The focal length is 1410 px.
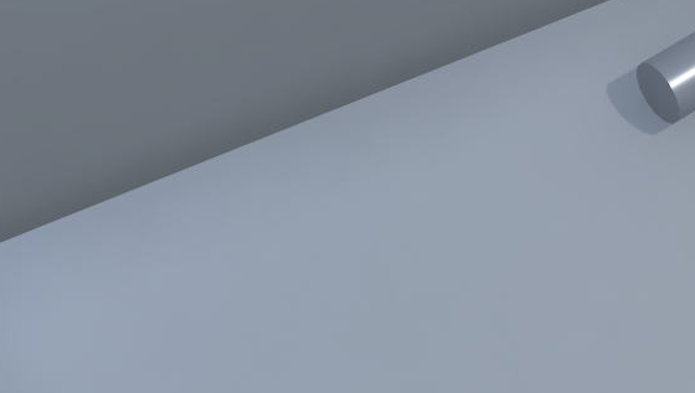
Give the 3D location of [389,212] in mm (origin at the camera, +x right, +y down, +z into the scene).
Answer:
(16, 6, 538)

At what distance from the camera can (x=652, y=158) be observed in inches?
21.48

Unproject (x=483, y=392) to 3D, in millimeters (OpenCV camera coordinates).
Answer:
(50, 71, 511)

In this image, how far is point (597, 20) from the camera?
22.37 inches

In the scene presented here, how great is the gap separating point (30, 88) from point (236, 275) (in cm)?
12.0

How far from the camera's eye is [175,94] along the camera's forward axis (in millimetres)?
488

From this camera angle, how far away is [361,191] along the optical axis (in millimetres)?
541

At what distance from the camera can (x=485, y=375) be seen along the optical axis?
20.22 inches

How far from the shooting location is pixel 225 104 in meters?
0.51

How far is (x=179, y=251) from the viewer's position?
0.53 metres

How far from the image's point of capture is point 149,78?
470 millimetres

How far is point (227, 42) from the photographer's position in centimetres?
47.1

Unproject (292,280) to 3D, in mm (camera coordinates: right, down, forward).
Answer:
(-21, 32, 528)
